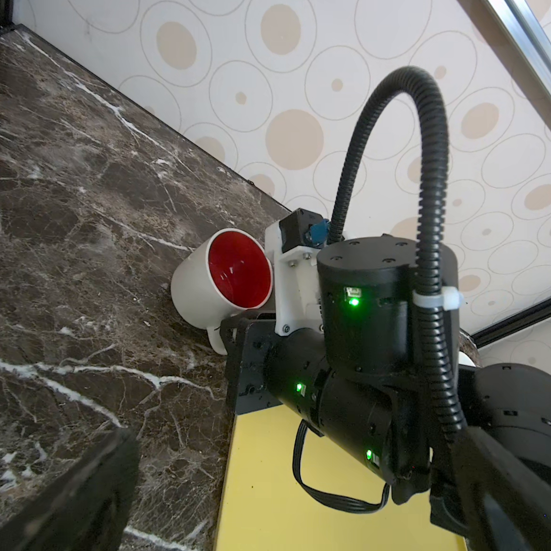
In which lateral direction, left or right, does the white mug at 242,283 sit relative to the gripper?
left
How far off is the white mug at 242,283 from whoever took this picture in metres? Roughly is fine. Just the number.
0.37
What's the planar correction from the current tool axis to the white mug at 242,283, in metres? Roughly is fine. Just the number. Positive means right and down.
(-0.06, 0.09)
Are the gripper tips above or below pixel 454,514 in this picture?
above
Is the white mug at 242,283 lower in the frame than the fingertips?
no
